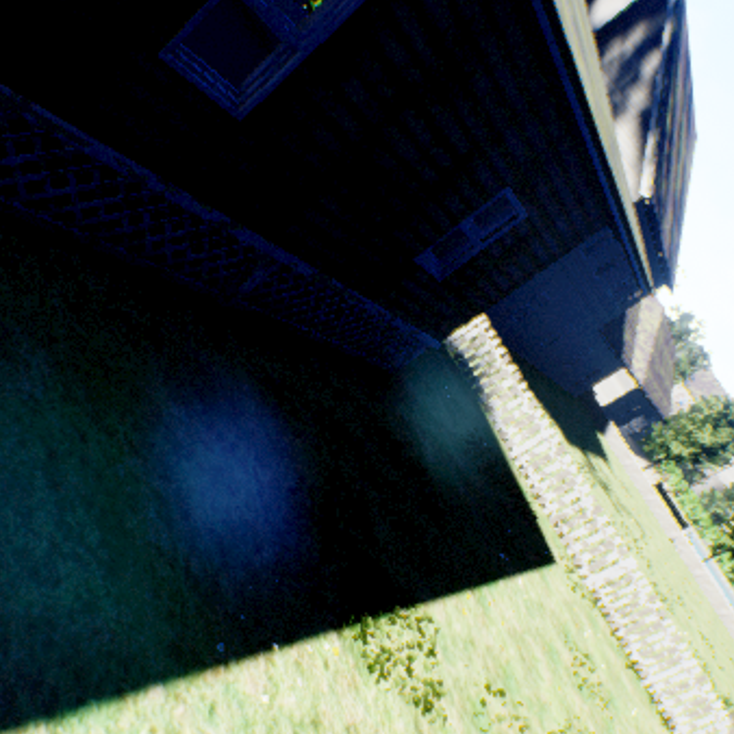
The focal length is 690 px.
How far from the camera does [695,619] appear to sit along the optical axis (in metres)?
29.5

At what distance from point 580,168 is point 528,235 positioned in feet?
4.31

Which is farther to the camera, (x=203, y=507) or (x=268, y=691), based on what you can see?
(x=203, y=507)

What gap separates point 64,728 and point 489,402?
1510 centimetres

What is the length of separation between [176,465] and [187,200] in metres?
2.63

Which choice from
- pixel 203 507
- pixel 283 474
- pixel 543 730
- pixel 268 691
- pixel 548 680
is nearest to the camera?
pixel 268 691

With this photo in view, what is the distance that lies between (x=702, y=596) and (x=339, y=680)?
3833 cm

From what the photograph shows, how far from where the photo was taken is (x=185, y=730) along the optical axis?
436 cm

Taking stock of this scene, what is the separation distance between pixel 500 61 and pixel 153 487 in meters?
5.51

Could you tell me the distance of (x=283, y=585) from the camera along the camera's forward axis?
20.5 ft

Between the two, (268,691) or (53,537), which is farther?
(268,691)

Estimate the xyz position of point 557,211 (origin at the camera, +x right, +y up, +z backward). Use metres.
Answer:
(2.85, 2.27, -10.83)

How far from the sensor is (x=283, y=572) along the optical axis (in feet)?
20.8

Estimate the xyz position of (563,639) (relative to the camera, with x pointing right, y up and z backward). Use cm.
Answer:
(359, -503, -1229)

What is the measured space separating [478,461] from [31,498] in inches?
444

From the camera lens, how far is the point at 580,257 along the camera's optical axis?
25.6 meters

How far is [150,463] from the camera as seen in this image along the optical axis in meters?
5.78

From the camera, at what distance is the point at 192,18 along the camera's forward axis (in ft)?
18.3

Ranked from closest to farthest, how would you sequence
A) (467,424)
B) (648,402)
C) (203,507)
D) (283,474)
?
(203,507) → (283,474) → (467,424) → (648,402)

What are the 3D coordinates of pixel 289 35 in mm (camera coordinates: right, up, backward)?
(-648, 2706, -6107)

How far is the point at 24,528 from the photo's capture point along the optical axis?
4346 mm

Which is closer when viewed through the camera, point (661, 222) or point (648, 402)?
point (661, 222)

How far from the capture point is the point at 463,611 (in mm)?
9307
